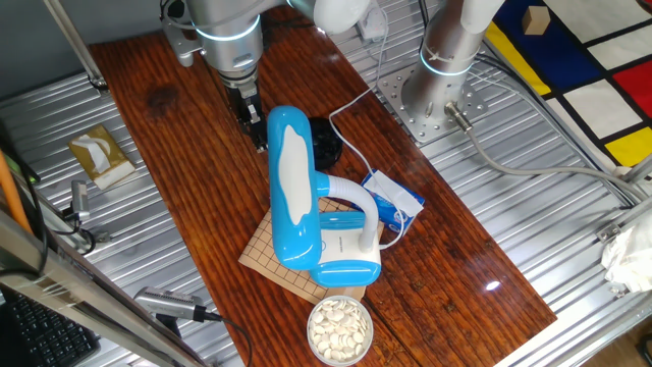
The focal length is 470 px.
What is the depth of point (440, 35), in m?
0.998
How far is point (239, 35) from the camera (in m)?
0.684
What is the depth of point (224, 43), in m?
0.685
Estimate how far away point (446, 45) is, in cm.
100.5
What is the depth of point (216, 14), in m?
0.637
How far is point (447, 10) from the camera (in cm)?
95.0
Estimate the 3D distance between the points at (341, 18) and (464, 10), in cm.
38.4
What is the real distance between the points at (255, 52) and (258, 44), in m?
0.013
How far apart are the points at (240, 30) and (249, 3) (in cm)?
4.0
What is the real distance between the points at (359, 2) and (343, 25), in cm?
3.7
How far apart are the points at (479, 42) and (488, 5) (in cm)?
11.6
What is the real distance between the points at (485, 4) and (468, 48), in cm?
12.4
